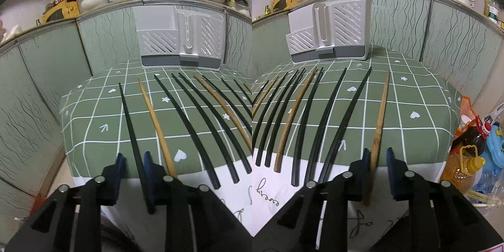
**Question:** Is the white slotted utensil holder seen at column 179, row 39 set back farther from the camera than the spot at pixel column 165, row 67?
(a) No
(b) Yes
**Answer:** a

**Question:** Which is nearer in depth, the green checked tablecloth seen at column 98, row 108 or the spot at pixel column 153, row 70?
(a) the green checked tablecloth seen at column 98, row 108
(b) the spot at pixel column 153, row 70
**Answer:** a

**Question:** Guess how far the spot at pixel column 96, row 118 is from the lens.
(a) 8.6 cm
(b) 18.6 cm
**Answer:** b

